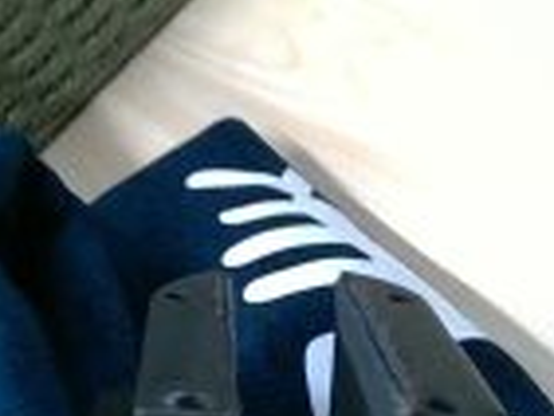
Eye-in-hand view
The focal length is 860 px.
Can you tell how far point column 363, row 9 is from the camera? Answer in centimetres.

approx. 31.5 cm

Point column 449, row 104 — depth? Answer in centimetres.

approx. 26.7 cm

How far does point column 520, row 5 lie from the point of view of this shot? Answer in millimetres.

approx. 276 mm

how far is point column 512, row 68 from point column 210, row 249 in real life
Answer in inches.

approx. 4.3 in

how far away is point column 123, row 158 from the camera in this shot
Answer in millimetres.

approx. 338 mm

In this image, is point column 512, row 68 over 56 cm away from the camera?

no

